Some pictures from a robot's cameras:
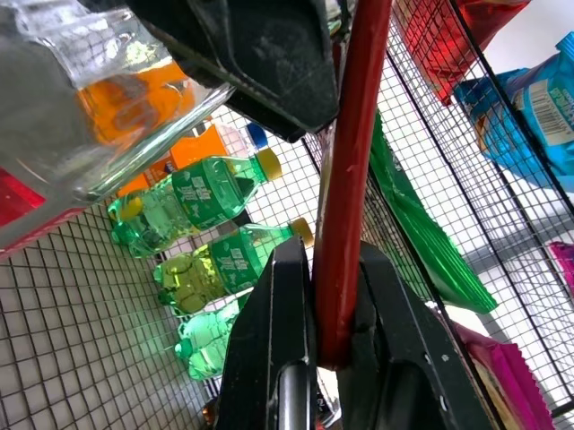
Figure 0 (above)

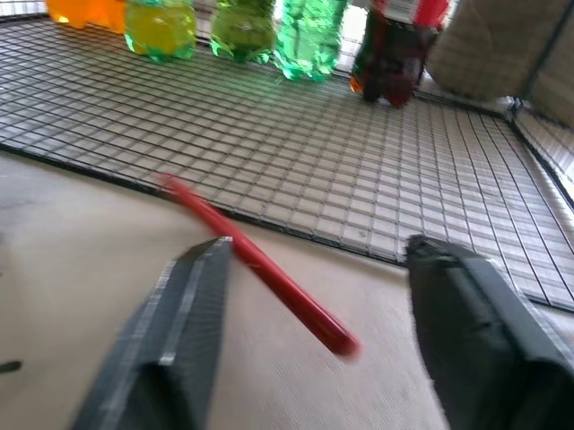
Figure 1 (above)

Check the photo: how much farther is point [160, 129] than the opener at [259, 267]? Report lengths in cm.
8 centimeters
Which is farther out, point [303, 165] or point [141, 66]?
point [141, 66]
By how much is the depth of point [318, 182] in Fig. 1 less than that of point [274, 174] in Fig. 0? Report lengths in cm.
13 centimeters
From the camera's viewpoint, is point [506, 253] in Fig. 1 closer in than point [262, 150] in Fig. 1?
yes
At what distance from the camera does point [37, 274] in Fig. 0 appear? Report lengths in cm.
20 centimeters
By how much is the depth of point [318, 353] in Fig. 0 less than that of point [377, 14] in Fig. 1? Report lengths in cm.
19 centimeters
